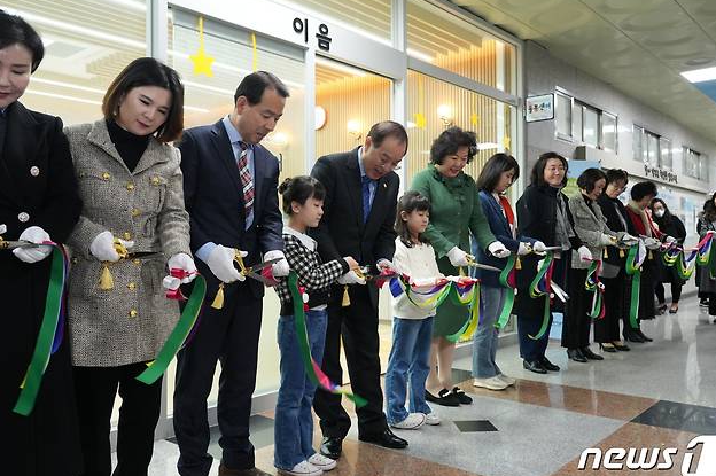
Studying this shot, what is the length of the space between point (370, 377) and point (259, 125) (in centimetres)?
133

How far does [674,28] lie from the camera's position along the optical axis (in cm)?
617

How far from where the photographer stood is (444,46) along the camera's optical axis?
5624 mm

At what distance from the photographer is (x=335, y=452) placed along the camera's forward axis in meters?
2.76

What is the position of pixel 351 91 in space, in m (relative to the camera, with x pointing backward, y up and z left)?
(-4.83, 1.16, 0.05)

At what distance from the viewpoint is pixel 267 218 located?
7.77 feet

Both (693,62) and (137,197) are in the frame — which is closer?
(137,197)

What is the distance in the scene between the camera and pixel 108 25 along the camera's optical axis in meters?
3.08

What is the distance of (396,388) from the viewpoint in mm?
3192

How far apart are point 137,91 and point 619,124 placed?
8208 millimetres

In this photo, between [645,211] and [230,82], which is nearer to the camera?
[230,82]

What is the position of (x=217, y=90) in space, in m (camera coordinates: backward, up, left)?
(-3.58, 0.87, 0.83)

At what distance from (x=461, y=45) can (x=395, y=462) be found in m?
4.31

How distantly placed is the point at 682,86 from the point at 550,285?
5.86 m

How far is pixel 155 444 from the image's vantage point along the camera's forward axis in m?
3.01

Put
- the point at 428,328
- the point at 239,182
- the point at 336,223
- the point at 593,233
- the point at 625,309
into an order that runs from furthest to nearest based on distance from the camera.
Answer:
the point at 625,309
the point at 593,233
the point at 428,328
the point at 336,223
the point at 239,182

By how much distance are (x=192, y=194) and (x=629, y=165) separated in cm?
801

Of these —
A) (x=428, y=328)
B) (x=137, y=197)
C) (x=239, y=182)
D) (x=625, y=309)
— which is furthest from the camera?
(x=625, y=309)

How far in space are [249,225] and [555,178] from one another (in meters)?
2.84

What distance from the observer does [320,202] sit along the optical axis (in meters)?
2.54

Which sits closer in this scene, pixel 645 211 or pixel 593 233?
pixel 593 233

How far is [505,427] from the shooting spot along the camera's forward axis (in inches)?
128

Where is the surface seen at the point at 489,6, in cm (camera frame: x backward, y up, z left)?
(-559, 213, -121)
